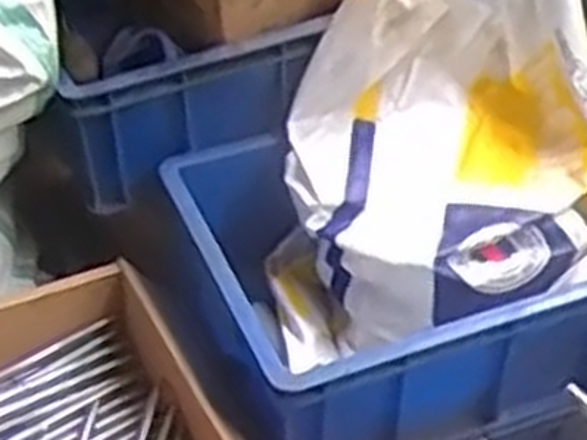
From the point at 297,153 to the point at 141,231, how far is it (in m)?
0.251

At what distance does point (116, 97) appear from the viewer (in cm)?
100.2

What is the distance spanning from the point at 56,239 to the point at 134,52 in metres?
0.290

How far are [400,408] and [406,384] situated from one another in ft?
0.088

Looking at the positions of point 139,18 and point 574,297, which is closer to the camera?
point 574,297

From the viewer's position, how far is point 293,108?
1049 mm

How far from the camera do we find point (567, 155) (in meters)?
1.035

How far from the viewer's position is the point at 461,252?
0.979m

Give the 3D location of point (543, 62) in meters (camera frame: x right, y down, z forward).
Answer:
(0.223, -0.141, 1.087)

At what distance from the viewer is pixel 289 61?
104.4cm

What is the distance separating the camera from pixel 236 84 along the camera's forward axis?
104.2cm

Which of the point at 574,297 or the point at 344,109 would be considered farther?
the point at 344,109

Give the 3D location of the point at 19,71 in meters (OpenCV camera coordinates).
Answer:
(-0.223, -0.122, 0.942)

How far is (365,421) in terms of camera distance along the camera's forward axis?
923 millimetres

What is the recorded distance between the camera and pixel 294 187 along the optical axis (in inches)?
40.41

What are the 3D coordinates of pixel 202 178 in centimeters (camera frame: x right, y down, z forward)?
(-8.4, -3.8, 107.9)

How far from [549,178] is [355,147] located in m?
0.168

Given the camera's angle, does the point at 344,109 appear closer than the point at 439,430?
No

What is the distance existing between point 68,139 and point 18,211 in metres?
0.101

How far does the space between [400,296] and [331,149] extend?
167 millimetres

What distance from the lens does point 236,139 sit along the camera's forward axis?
3.513 ft
